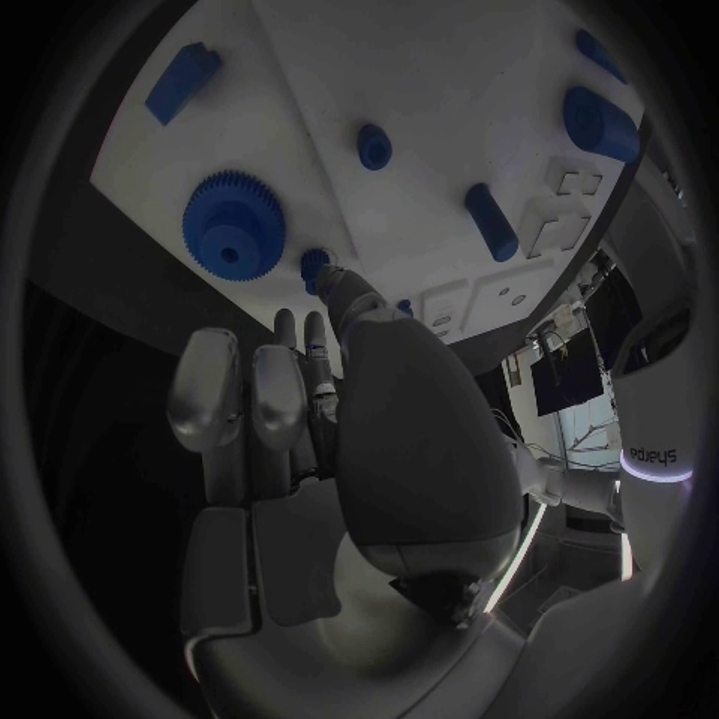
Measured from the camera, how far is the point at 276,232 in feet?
0.330

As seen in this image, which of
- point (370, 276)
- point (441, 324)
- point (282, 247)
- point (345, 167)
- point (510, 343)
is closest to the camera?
point (345, 167)

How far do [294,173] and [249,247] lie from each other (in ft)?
0.130

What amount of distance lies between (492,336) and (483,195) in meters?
0.335

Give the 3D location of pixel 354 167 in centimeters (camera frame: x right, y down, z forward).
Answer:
(0.0, -7.1, 7.8)

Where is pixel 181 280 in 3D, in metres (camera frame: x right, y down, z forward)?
(-0.139, -0.050, 0.122)

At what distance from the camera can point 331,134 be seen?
0.209 ft

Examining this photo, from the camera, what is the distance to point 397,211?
10.3 centimetres

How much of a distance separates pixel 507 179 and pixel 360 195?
3.68 inches

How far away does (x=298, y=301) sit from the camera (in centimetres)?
17.5

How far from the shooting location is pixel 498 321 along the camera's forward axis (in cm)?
28.0

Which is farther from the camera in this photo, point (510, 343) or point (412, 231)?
point (510, 343)

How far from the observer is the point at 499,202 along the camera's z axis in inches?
3.90

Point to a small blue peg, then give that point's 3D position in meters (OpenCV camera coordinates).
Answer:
(313, 268), at (-0.027, -0.047, 0.127)

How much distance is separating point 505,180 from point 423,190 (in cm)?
5.8

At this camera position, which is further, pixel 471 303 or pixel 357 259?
pixel 471 303

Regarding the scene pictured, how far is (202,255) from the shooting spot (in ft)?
0.287

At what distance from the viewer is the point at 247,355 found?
241mm
